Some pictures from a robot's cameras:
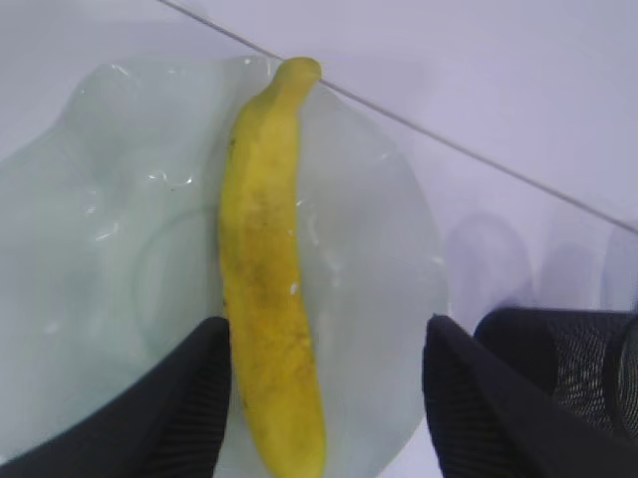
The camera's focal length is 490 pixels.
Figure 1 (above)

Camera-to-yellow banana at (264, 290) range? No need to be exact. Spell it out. Two hundred forty-four millimetres
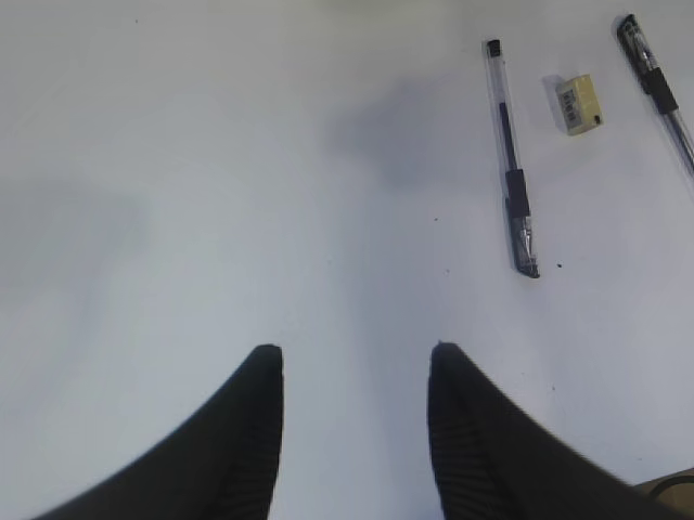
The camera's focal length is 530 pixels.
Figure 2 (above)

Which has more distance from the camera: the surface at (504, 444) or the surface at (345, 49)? The surface at (345, 49)
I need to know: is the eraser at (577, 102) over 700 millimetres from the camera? No
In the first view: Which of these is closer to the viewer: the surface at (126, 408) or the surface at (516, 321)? The surface at (126, 408)
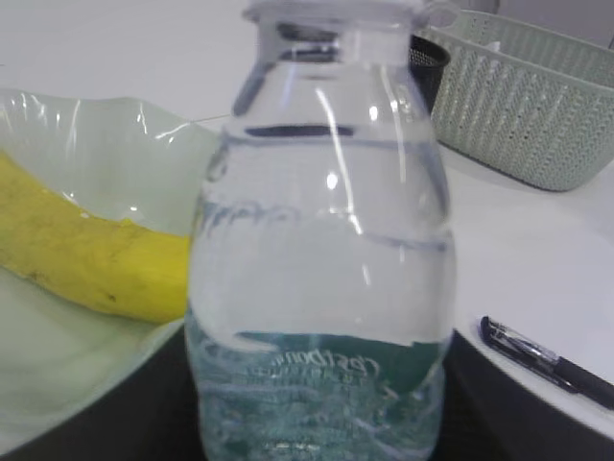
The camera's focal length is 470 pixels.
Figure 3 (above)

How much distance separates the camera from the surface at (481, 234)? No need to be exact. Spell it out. Three hundred twenty-six millimetres
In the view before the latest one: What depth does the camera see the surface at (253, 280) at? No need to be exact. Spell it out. Three hundred sixteen millimetres
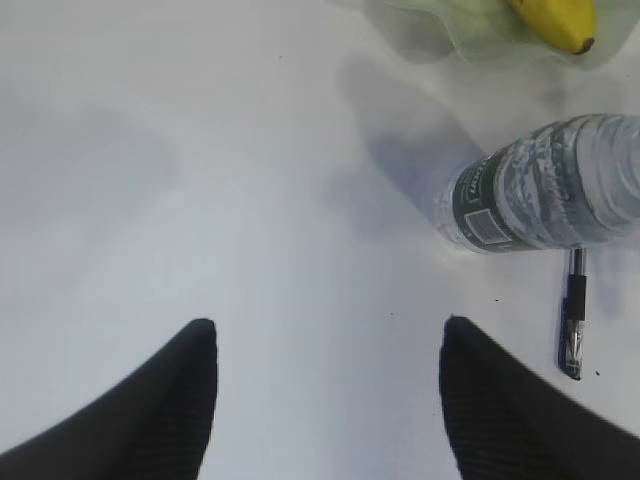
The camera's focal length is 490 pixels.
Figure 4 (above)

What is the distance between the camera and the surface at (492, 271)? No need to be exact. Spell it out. Three hundred twenty-nine millimetres
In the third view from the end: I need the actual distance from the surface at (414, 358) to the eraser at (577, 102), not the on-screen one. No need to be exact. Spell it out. One hundred eighty-six millimetres
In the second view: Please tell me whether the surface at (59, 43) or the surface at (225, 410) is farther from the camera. The surface at (59, 43)
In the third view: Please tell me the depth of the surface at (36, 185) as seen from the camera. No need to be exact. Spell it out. Two hundred forty-seven millimetres
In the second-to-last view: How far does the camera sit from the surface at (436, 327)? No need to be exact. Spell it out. One hundred six millimetres
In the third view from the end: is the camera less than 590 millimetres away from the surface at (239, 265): Yes
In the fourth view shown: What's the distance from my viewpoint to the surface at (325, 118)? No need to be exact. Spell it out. Three hundred twenty-two millimetres
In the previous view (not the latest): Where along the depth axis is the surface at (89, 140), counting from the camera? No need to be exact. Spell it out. Two hundred ninety-one millimetres
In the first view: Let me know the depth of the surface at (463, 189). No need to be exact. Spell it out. Three hundred fifty-seven millimetres
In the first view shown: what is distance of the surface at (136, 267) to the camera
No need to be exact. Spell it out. Two hundred forty-six millimetres
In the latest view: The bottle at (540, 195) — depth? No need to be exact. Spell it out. Two hundred eighteen millimetres
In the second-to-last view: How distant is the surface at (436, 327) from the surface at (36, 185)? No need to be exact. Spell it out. Two hundred twenty-four millimetres
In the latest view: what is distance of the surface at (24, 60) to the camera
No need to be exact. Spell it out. Two hundred ninety-nine millimetres
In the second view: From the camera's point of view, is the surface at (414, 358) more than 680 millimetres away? No
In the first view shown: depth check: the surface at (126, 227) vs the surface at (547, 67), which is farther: The surface at (547, 67)
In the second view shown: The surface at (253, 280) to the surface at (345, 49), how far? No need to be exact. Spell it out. One hundred fifty-three millimetres
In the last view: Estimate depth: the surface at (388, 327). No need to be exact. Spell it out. Three hundred fifteen millimetres
